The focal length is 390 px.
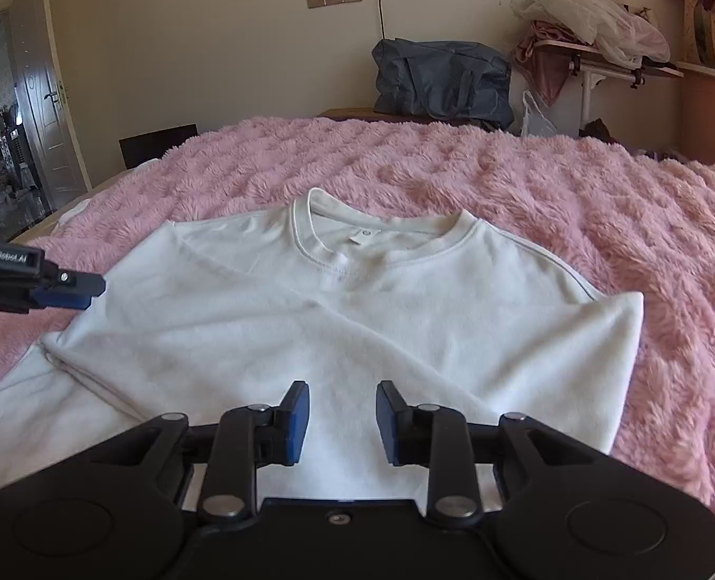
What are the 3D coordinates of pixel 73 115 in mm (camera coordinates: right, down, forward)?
(-1985, -1268, 2042)

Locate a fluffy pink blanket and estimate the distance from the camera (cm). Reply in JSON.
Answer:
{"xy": [601, 202], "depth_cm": 40.2}

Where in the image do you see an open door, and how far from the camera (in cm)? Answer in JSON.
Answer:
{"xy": [41, 113], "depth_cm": 200.7}

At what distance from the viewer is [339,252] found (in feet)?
1.156

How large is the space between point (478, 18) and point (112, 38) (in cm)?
206.0

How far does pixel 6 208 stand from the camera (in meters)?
3.299

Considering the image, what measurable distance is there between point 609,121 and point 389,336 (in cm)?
146.2

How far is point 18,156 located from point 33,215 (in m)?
1.074

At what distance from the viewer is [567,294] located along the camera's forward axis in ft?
0.924

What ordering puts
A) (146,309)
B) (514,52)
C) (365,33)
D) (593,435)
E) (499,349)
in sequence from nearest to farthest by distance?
(593,435), (499,349), (146,309), (514,52), (365,33)

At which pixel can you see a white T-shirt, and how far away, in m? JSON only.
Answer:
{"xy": [339, 317], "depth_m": 0.277}

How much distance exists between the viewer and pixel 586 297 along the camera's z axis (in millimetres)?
277

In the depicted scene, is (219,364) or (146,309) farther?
(146,309)

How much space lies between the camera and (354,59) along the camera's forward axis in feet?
4.889

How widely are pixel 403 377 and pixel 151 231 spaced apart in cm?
38.6

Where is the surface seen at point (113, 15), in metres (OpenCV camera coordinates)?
(-1.438, -1.685, 1.585)

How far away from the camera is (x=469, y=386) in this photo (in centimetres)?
22.4

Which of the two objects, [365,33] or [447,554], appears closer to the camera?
[447,554]

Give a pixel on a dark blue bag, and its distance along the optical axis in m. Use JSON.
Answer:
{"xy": [444, 78], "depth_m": 1.244}

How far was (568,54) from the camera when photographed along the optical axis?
1054 mm

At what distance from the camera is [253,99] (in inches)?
68.19
